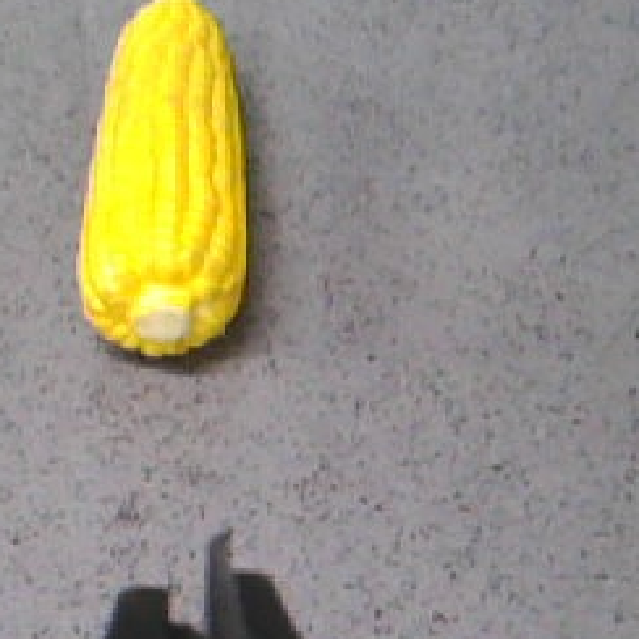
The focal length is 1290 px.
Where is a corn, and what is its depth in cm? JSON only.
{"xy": [163, 242], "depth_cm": 36.9}
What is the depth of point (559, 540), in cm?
34.7
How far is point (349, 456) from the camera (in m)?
0.37
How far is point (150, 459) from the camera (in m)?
0.37
